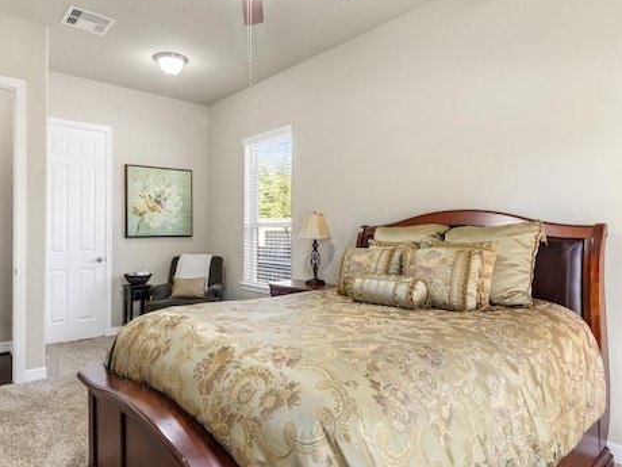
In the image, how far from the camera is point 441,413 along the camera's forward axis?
3.74 ft

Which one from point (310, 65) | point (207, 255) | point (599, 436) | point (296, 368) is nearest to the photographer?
point (296, 368)

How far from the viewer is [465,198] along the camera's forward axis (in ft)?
9.61

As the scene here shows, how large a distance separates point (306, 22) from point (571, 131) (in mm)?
2018

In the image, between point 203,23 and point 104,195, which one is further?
point 104,195

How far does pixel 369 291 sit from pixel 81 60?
3575 mm

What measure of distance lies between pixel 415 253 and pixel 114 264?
3.63 meters

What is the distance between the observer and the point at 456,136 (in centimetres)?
300

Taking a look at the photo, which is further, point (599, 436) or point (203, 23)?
point (203, 23)

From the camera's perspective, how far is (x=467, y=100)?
116 inches

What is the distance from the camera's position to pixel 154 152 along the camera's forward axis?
4.97 metres

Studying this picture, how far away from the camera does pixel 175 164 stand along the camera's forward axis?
515 cm

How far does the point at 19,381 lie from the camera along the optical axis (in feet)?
10.1

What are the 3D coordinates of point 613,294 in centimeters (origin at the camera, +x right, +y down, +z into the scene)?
(160, 33, 237)

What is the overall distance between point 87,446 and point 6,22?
3.13 metres

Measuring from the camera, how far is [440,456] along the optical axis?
1.07 metres

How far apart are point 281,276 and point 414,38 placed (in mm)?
2489

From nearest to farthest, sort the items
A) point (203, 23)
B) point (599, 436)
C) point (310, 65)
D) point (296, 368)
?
point (296, 368)
point (599, 436)
point (203, 23)
point (310, 65)

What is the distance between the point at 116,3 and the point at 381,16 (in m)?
1.96

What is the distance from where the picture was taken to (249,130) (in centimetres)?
475

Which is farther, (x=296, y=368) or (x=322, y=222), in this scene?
(x=322, y=222)

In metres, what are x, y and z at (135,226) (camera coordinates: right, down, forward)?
(-2.06, -0.08, 4.80)

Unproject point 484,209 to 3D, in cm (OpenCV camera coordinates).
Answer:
(112, -15, 284)
